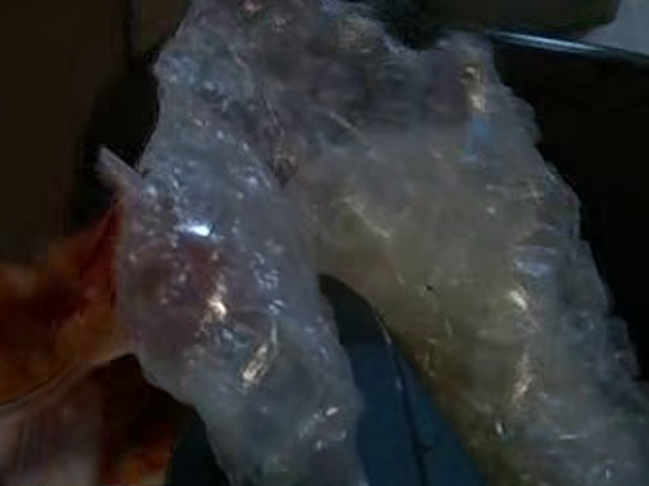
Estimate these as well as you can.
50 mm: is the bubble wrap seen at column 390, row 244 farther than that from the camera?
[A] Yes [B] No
[A]
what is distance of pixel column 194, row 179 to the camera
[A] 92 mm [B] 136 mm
[A]
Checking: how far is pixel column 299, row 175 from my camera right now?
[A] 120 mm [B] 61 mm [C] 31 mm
[A]
